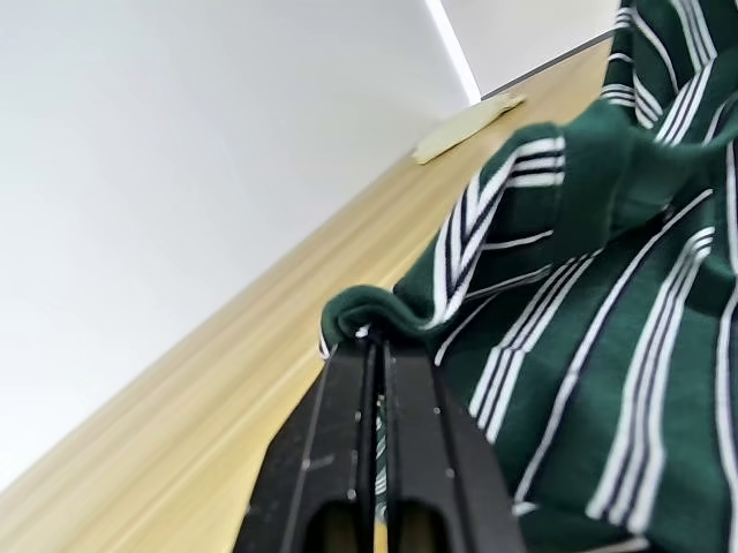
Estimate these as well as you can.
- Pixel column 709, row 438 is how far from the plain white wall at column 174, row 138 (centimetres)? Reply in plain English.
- Straight-line distance, the plain white wall at column 174, row 138 to pixel column 709, row 438: 66.5 centimetres.
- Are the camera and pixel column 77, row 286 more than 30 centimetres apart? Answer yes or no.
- Yes
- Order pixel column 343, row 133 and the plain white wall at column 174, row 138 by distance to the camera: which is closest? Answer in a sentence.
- The nearer to the camera, of pixel column 343, row 133 and the plain white wall at column 174, row 138, is the plain white wall at column 174, row 138.
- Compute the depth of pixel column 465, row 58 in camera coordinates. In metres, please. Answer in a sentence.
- Pixel column 465, row 58 has a depth from the camera of 0.877 metres.
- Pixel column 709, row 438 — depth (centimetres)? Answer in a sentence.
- Pixel column 709, row 438 has a depth from the camera of 10.9 centimetres.
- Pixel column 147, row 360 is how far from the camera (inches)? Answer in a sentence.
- Along the camera's viewing axis, pixel column 147, row 360 is 21.8 inches out.
